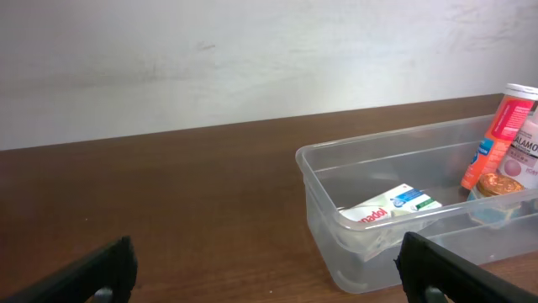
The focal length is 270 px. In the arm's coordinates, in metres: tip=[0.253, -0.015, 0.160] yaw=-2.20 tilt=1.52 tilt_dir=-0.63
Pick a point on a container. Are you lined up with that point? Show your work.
Container: pixel (354, 167)
Spot straight below the gripper: below the picture
Offset right in the picture ≈ 0.094 m
Offset up in the picture ≈ 0.206 m
Picture right, in the arm's axes = (cos(yaw), sin(yaw)) = (cos(-2.20), sin(-2.20)) = (-0.589, -0.808)
Picture up, in the arm's axes = (-sin(yaw), cos(yaw)) = (0.808, -0.589)
Move = offset right × picture right + offset up × picture up = 0.094 × (-0.589, -0.808) + 0.206 × (0.808, -0.589) = (0.111, -0.197) m
New position = tip + move = (0.253, -0.015) + (0.111, -0.197) = (0.364, -0.212) m
Length of the move = √(0.111² + (-0.197)²) = 0.226 m
Lined up (within 0.02 m)? 0.226 ≥ 0.02, so no
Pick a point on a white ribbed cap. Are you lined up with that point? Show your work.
White ribbed cap: pixel (518, 91)
Spot straight below the gripper: below the picture
Offset right in the picture ≈ 0.280 m
Offset up in the picture ≈ 0.235 m
Picture right, in the arm's axes = (cos(yaw), sin(yaw)) = (cos(-2.20), sin(-2.20)) = (-0.589, -0.808)
Picture up, in the arm's axes = (-sin(yaw), cos(yaw)) = (0.808, -0.589)
Move = offset right × picture right + offset up × picture up = 0.280 × (-0.589, -0.808) + 0.235 × (0.808, -0.589) = (0.025, -0.365) m
New position = tip + move = (0.253, -0.015) + (0.025, -0.365) = (0.278, -0.380) m
Length of the move = √(0.025² + (-0.365)²) = 0.366 m
Lined up (within 0.02 m)? 0.366 ≥ 0.02, so no
